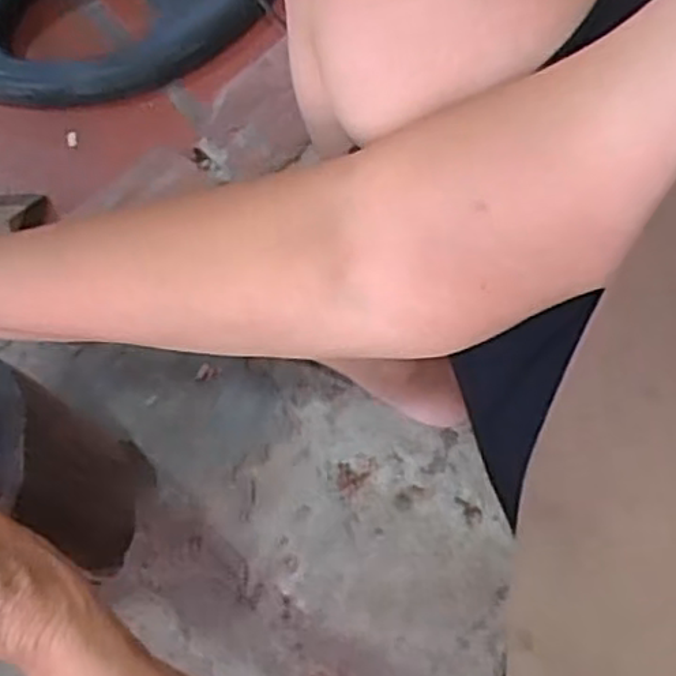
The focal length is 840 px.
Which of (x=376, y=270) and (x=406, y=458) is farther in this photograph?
(x=406, y=458)

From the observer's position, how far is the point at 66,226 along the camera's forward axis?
33.4 cm

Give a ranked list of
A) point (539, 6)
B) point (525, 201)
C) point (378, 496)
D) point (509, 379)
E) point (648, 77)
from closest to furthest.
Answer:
1. point (648, 77)
2. point (525, 201)
3. point (539, 6)
4. point (509, 379)
5. point (378, 496)

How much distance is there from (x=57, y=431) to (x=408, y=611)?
281 mm

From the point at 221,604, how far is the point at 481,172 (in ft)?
1.43

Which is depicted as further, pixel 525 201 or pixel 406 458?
pixel 406 458

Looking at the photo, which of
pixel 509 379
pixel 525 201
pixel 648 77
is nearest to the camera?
pixel 648 77

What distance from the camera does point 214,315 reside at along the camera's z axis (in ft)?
1.07

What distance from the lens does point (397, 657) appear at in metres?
0.61

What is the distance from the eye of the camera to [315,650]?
60.4 cm

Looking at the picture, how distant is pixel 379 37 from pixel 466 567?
1.436 ft

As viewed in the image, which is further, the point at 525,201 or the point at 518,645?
the point at 518,645

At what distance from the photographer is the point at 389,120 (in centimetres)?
31.8

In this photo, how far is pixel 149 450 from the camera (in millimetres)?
621

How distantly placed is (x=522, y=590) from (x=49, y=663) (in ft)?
0.67

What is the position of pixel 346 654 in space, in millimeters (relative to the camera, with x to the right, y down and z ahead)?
(6, 222, 605)

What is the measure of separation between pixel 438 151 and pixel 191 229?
106 millimetres

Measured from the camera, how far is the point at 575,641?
0.28 m

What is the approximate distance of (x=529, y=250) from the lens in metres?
0.27

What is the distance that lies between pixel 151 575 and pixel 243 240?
36.4 centimetres

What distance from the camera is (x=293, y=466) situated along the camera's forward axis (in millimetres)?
634

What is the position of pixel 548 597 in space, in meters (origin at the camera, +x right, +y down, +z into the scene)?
(0.068, 0.084, 0.280)

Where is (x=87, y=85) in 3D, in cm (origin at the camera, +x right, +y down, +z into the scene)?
(-23.4, -23.6, 76.4)
